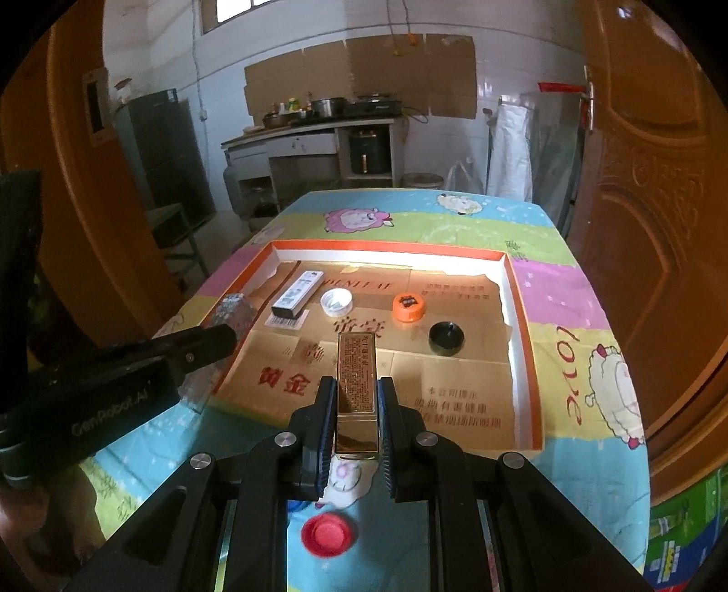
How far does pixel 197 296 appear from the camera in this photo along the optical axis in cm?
33.5

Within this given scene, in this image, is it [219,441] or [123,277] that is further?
[123,277]

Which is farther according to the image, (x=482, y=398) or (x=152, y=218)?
(x=152, y=218)

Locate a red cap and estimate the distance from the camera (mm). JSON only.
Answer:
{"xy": [329, 535], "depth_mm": 131}

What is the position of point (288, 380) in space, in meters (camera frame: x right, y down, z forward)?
(-0.059, 0.058, 0.227)

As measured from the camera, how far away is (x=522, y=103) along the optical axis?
1.285 m

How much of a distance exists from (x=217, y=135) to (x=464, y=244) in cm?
270.1

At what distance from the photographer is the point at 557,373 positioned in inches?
7.82

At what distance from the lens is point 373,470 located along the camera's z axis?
163 millimetres

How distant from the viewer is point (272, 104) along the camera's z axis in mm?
1732

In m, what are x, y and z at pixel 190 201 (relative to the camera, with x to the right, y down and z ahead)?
(-1.649, -1.087, 2.246)

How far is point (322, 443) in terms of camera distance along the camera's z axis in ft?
0.255

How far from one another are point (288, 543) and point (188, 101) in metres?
3.158

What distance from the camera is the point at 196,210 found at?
7.714ft

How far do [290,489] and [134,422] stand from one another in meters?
0.054

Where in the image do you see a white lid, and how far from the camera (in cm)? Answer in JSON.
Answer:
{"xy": [336, 303], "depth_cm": 27.4}

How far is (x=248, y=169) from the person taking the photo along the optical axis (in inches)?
65.97

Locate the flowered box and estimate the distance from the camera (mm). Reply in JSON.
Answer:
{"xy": [234, 312], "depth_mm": 164}

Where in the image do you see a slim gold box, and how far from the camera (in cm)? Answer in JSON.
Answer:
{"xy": [356, 377], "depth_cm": 12.1}

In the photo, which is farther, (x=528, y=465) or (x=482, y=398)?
(x=482, y=398)

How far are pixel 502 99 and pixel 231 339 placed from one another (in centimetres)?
214.8
